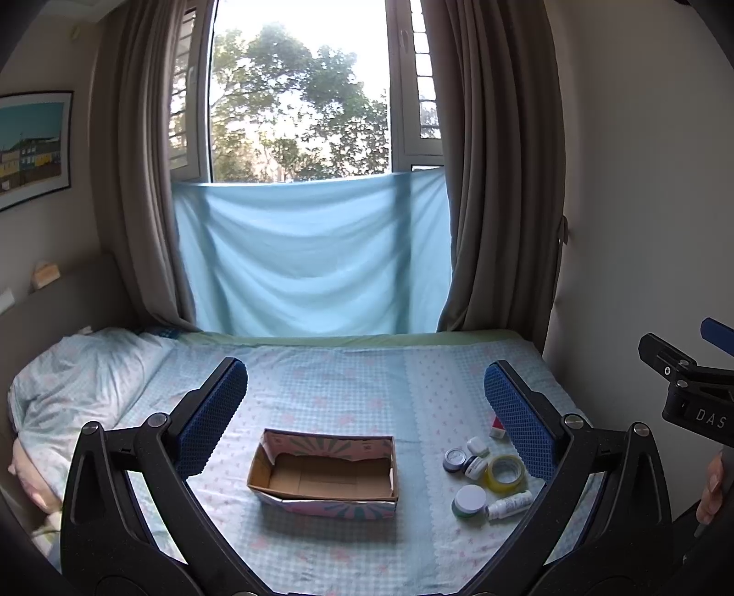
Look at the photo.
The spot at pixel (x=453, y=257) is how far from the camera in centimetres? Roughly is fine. 107 cm
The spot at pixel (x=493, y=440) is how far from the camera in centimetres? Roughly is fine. 62 cm
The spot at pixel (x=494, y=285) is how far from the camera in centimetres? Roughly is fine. 106 cm
